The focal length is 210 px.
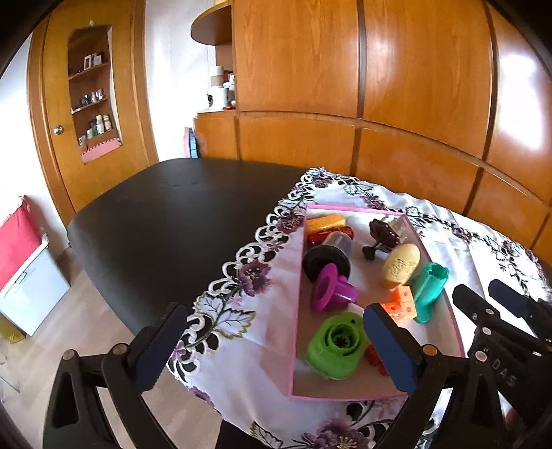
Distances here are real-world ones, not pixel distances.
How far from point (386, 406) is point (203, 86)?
1.56 m

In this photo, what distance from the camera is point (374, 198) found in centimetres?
42.1

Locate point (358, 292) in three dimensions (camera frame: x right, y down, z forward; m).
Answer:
(0.102, 0.062, 0.238)

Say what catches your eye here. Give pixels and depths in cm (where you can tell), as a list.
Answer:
- teal holder (429,289): 19.0 cm
- shallow pink-rimmed box (344,396)
- white cloth (255,310): 22.8 cm
- dark counter (172,214): 40.5 cm
- black-collared cylinder (328,255): 22.7 cm
- purple flanged cap (331,292): 19.3 cm

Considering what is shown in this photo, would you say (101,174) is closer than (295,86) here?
No

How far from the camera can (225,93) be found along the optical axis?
0.65 m

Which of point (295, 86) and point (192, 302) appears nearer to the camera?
point (192, 302)

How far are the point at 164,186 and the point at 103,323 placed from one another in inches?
33.28

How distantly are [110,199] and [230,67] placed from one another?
91.0cm

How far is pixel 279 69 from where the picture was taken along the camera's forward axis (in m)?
0.44

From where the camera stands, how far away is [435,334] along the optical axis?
0.581 ft

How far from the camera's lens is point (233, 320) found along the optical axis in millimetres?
217

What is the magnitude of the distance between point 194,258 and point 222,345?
149 mm

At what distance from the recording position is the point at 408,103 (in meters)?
0.35

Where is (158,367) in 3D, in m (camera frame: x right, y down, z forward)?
(-0.049, 0.053, 0.068)

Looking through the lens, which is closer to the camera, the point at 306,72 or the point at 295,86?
the point at 306,72

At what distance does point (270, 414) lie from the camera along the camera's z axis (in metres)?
0.14

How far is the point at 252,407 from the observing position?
0.485 ft
